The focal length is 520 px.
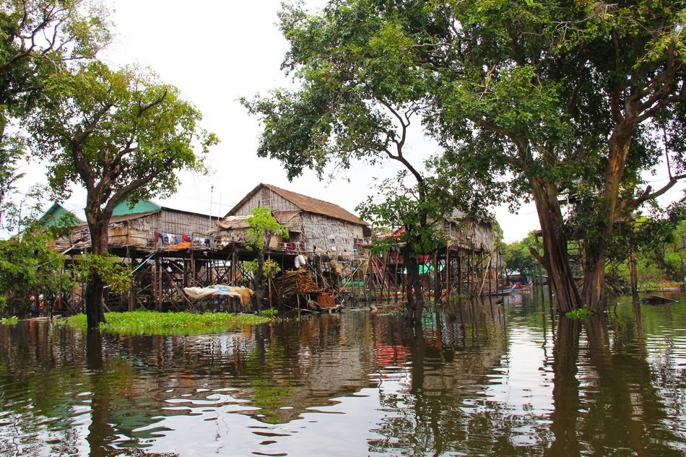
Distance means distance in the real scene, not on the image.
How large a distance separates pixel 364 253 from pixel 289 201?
6173mm

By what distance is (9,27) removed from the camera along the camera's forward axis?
11.9 meters

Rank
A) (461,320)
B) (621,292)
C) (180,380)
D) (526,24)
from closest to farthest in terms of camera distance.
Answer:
1. (180,380)
2. (526,24)
3. (461,320)
4. (621,292)

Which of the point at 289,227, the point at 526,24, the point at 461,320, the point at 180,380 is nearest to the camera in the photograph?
the point at 180,380

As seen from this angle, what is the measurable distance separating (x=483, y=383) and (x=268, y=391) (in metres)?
2.51

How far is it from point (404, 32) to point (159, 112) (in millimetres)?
8732

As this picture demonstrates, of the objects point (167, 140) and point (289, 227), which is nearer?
point (167, 140)

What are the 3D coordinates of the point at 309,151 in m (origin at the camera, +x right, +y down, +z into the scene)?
(-0.91, -2.08, 13.90)

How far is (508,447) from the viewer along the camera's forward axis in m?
3.89

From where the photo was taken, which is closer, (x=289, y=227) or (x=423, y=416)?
(x=423, y=416)

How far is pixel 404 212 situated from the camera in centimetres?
1375

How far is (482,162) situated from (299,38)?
5966 mm

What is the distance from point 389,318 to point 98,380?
42.2 ft

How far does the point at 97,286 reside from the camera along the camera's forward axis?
16.8 metres

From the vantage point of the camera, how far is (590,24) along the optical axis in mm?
11094

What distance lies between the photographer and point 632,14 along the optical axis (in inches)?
431

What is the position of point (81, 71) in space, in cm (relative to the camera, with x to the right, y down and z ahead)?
(-758, -455, 1495)

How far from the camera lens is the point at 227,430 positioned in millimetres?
4543

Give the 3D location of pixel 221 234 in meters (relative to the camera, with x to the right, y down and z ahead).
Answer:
(-7.23, 0.39, 30.62)

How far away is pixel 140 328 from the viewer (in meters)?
15.7

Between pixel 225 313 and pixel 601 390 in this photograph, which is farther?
pixel 225 313

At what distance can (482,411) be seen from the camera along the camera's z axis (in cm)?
486

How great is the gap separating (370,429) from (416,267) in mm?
10416
